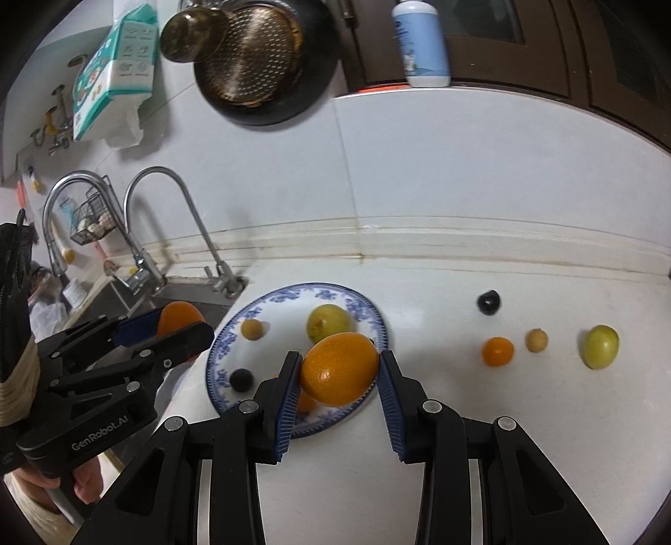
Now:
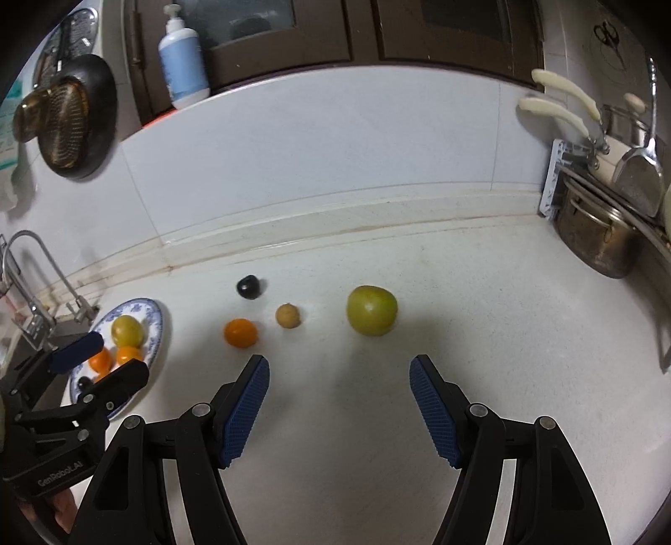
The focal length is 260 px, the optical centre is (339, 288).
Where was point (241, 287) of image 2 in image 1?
[484, 301]
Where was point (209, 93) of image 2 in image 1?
[449, 82]
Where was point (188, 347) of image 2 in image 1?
[417, 354]
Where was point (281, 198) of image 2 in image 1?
[506, 215]
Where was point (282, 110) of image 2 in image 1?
[529, 131]
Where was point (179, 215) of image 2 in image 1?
[392, 202]
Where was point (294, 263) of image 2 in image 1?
[514, 284]
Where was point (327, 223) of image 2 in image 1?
[538, 251]
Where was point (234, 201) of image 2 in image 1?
[460, 204]
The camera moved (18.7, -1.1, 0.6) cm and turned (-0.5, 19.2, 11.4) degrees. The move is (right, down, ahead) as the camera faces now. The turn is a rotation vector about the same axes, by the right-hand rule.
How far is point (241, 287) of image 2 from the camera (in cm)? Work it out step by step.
In image 1: (484, 301)
Lens distortion: too large to triangulate
Depth ≈ 29.9 cm
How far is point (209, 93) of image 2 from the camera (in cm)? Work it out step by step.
In image 1: (449, 82)
Lens distortion: too large to triangulate
Depth ≈ 25.6 cm
